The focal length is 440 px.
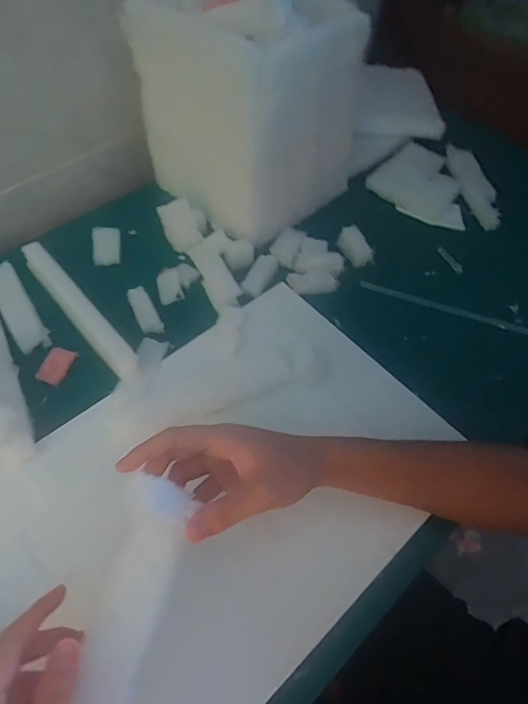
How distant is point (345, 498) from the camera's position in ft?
1.330

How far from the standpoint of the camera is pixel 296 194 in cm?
58.5

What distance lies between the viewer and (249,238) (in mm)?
556

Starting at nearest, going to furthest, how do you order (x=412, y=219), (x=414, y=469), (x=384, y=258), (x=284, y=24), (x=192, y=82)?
(x=414, y=469)
(x=284, y=24)
(x=192, y=82)
(x=384, y=258)
(x=412, y=219)

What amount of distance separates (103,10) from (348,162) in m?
0.346

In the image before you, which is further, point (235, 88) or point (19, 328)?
point (19, 328)

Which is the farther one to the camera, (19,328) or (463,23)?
(463,23)

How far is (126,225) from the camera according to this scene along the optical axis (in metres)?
0.607

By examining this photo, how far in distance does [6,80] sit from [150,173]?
0.632ft

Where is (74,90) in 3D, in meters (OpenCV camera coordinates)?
(-0.238, -0.329, 0.551)

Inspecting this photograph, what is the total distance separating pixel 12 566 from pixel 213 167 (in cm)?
47.4

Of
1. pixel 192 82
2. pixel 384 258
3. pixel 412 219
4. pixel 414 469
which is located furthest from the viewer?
pixel 412 219

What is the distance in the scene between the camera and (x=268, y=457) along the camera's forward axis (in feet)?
1.071

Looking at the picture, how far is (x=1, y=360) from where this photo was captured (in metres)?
0.469

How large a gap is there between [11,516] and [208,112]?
1.520 ft

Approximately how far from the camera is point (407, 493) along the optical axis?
0.379 m

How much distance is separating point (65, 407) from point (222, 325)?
188mm

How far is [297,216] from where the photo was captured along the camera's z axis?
0.617 m

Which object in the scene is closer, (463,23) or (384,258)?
(384,258)

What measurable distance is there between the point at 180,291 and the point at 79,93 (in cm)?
28.2

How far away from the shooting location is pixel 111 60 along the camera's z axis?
1.736 ft

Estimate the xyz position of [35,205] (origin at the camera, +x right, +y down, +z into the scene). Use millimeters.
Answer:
(-323, -207, 620)

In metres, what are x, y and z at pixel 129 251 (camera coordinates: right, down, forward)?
(-0.179, -0.133, 0.584)
